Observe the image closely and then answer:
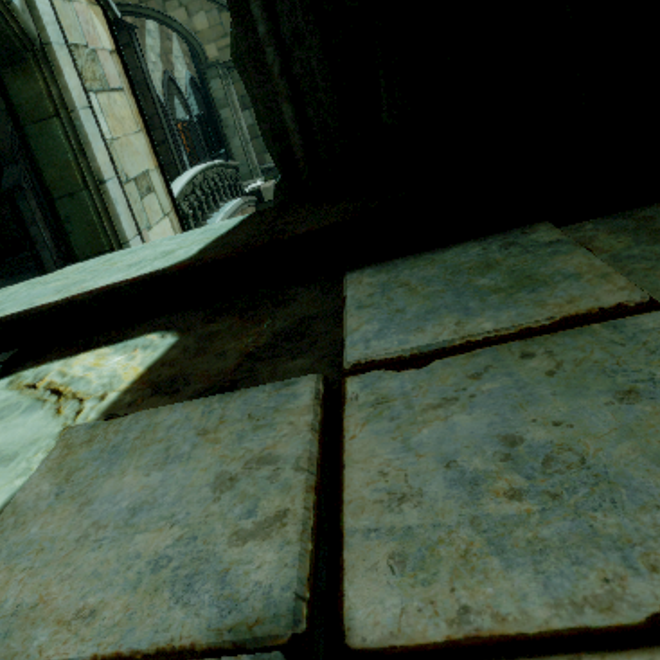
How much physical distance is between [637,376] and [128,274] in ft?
7.26

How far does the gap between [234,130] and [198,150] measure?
8.97 meters

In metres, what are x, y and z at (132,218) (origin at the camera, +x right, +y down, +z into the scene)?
(-2.79, -1.57, 7.66)

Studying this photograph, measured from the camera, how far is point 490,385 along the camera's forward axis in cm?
139

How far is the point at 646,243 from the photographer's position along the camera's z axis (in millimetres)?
1899

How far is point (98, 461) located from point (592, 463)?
1093 mm

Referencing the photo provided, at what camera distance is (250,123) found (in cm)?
2514

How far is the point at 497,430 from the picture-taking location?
1238 mm

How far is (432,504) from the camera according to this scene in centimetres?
110

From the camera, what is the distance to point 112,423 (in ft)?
5.26

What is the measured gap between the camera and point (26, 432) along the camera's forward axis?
1962mm

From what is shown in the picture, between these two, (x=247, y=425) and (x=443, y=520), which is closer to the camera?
(x=443, y=520)

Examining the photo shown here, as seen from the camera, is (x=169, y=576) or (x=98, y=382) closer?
(x=169, y=576)

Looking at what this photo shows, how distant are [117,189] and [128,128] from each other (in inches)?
62.2

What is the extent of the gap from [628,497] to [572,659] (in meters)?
0.29

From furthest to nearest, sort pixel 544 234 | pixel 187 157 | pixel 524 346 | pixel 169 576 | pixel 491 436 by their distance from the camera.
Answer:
pixel 187 157, pixel 544 234, pixel 524 346, pixel 491 436, pixel 169 576

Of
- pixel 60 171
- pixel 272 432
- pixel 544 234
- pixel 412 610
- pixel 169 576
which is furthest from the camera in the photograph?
pixel 60 171

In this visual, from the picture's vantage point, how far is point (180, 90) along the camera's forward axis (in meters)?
27.9

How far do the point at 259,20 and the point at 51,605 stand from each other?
284 cm

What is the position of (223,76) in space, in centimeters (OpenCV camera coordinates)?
(-405, -965, 2050)

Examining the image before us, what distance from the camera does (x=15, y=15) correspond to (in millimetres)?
5895

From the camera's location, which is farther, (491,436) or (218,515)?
(491,436)

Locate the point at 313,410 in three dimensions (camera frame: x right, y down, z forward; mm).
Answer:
(-47, 183, 1399)
